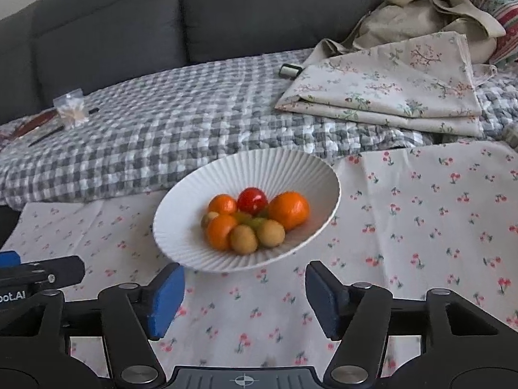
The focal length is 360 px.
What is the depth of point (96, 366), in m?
0.291
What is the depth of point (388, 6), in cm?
69.2
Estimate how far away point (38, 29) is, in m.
1.054
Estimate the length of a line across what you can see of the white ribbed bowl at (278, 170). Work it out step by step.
Actual size ≈ 21.0 cm
Edges: (159, 249), (333, 170)
Size in the image = √((333 − 159)² + (249 − 170)²) = 191 px
